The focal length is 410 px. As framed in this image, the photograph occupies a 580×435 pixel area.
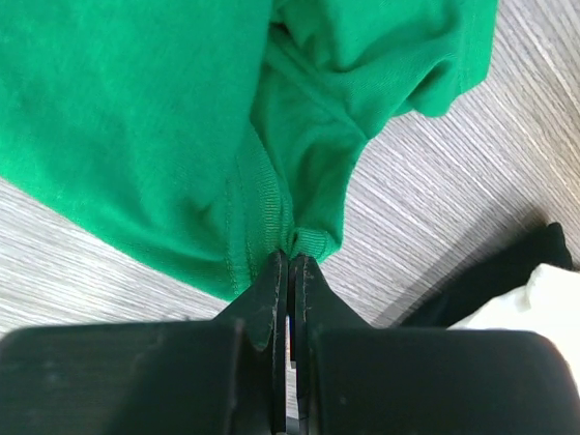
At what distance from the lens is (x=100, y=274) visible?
0.676 feet

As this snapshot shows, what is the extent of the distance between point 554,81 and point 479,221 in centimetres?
8.7

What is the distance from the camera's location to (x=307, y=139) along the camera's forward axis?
16.4cm

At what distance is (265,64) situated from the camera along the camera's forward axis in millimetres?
162

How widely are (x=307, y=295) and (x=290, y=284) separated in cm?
1.1

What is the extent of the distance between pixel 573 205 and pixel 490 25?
158 millimetres

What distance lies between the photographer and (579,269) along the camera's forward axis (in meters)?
0.30

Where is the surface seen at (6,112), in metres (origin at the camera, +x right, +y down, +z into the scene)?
(-0.103, -0.038, 0.148)

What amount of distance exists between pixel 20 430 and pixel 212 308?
210mm

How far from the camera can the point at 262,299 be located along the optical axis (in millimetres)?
96

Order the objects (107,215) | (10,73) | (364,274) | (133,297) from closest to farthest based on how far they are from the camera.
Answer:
1. (10,73)
2. (107,215)
3. (133,297)
4. (364,274)

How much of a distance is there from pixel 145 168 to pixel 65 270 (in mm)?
79

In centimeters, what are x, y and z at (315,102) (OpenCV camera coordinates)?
(1.0, -4.6, 16.1)

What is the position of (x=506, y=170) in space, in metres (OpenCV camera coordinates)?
(0.126, -0.027, 0.230)

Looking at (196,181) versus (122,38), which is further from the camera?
(196,181)

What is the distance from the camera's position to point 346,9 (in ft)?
0.47

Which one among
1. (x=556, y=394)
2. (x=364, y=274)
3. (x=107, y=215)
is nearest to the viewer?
(x=556, y=394)

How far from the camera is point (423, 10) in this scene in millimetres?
152

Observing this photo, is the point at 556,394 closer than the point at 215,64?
Yes

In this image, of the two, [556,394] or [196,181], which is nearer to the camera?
[556,394]

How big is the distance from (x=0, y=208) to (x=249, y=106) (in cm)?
11.6

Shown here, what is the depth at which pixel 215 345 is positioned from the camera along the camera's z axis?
0.113 ft

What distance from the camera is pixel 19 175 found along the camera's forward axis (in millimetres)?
159
